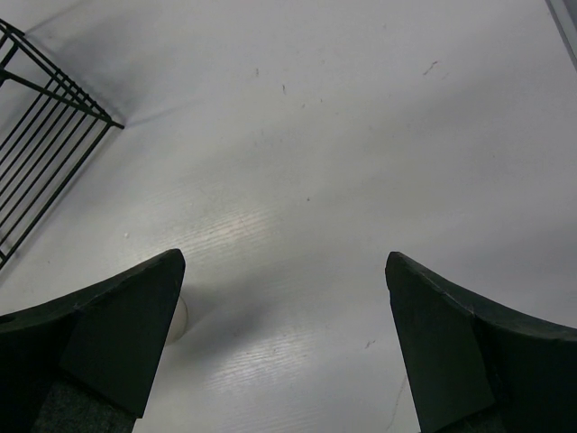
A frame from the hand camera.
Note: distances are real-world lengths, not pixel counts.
distance from the spot at pixel column 274, row 87 to the spot at pixel column 378, row 380 ... 12.4 inches
distance from the spot at pixel column 264, row 31 to the spot at pixel column 73, row 330 ... 14.8 inches
distance from the spot at pixel column 190, row 270 to the spot at pixel column 288, row 370 ... 5.8 inches
